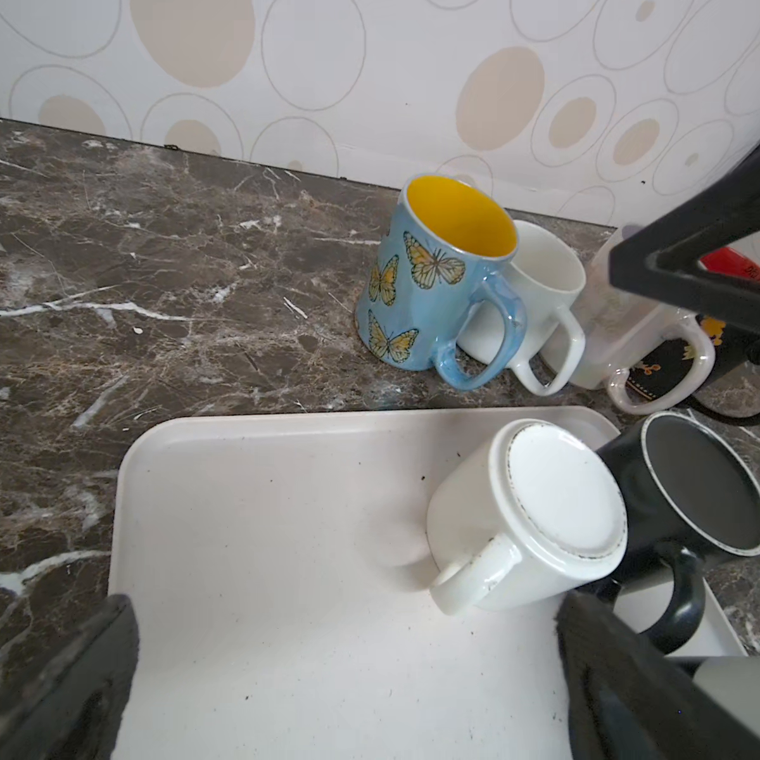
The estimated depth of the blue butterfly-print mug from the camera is 26 cm.
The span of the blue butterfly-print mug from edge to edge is 11 cm.
